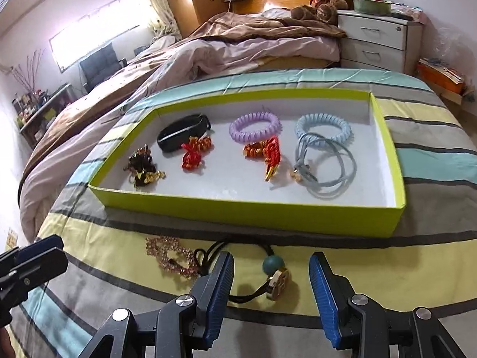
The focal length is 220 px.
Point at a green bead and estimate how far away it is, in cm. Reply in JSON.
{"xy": [272, 263], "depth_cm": 12.3}
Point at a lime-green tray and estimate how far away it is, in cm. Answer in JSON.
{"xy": [228, 190], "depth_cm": 17.6}
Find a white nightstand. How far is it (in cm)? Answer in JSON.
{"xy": [378, 42], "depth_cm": 79.7}
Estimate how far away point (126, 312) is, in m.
0.064
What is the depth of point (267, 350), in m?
0.102
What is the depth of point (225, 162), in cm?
19.9
